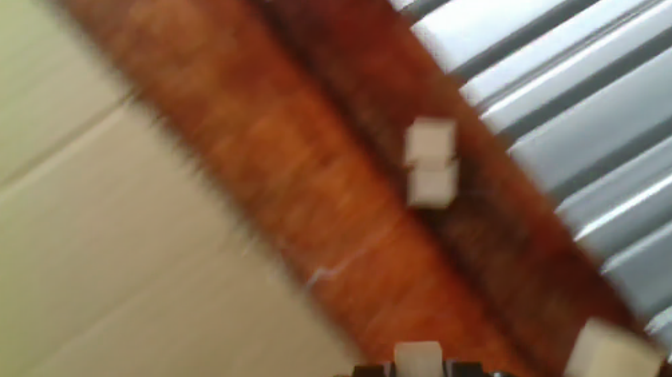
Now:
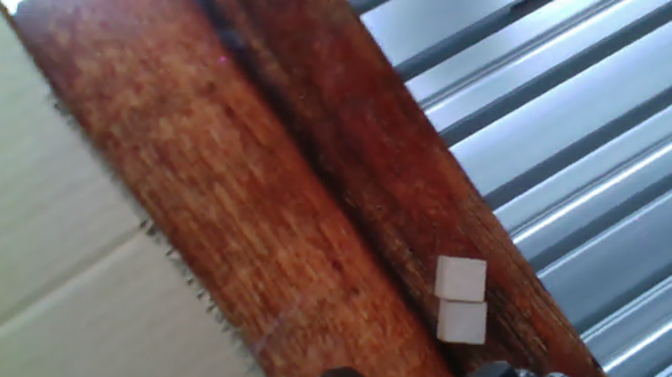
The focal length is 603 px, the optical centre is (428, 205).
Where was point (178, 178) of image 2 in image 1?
[158, 54]
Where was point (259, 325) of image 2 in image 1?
[243, 187]
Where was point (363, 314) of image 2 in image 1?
[338, 179]
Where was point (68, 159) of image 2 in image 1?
[59, 36]
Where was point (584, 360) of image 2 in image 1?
[559, 226]
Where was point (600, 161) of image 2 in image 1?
[576, 27]
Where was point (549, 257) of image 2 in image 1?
[523, 125]
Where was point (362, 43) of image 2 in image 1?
out of view
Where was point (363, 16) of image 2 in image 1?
out of view
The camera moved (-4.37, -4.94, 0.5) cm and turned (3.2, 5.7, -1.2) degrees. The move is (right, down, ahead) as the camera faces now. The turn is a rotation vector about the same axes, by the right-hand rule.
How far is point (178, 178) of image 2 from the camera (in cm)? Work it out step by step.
In image 1: (158, 54)
Lens distortion: small
Without the rotation = (158, 54) rotated by (-3.2, -5.7, 1.2) degrees = (90, 76)
Shift in y = 76 - 178 = -102 px
Pixels from centre = 76 - 205 = -129 px
Depth = (focal length * move down - pixels from centre * move ahead) / shift = (603 * (-4.94) - (-129) * 0.5) / (-102) = (-2978.82 - (-64.5)) / (-102) = -2914.32 / (-102) = 28.6 cm
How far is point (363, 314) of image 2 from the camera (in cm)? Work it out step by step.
In image 1: (338, 179)
Lens distortion: small
Without the rotation = (338, 179) rotated by (-3.2, -5.7, 1.2) degrees = (276, 210)
Shift in y = 210 - 314 = -104 px
Pixels from centre = 210 - 205 = 5 px
Depth = (focal length * move down - pixels from centre * move ahead) / shift = (603 * (-4.94) - 5 * 0.5) / (-104) = (-2978.82 - 2.5) / (-104) = -2981.32 / (-104) = 28.7 cm
